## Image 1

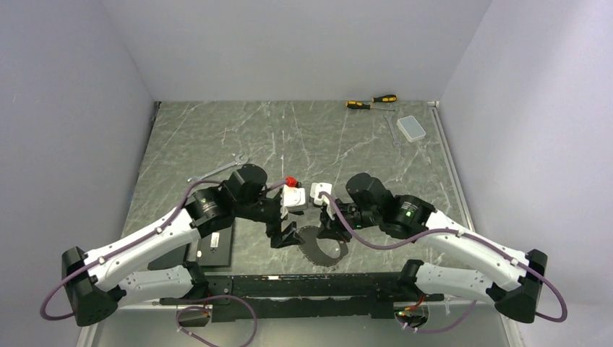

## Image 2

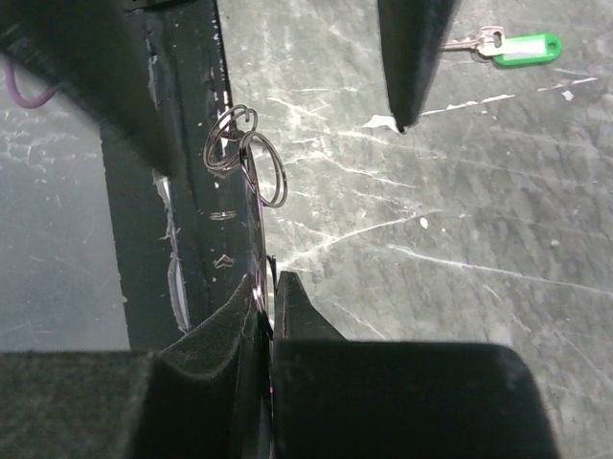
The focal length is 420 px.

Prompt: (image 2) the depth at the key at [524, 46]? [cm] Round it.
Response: 32 centimeters

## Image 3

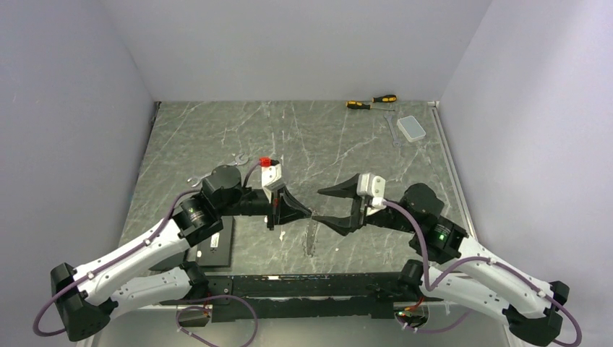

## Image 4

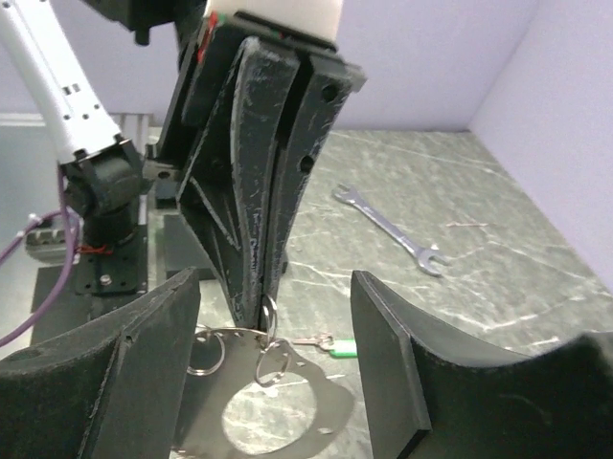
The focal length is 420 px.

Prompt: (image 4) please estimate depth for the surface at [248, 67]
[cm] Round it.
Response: 15 centimeters

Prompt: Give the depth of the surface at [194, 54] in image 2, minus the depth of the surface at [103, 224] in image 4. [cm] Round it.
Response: -15 centimeters

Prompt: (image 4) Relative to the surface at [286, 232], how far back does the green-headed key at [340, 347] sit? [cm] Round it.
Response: 32 centimeters

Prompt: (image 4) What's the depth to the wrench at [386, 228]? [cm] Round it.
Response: 67 centimeters

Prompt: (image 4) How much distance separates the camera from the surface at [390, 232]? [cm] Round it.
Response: 67 centimeters

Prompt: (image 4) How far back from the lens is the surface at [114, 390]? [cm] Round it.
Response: 8 centimeters

